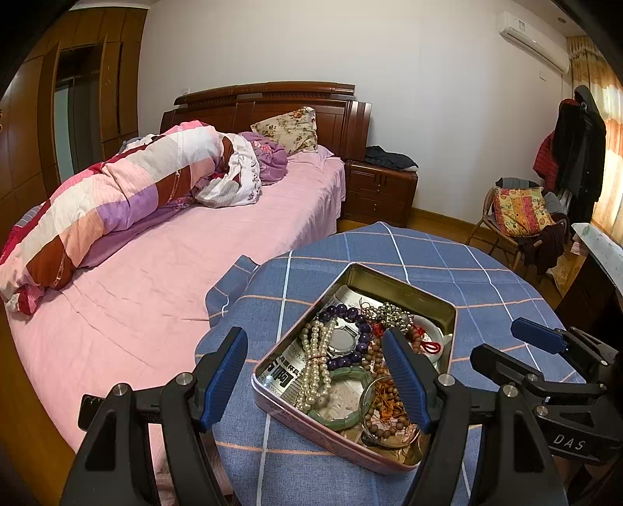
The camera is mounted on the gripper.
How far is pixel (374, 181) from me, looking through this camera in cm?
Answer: around 158.3 centimeters
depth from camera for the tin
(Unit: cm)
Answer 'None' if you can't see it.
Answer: around 25.3 centimeters
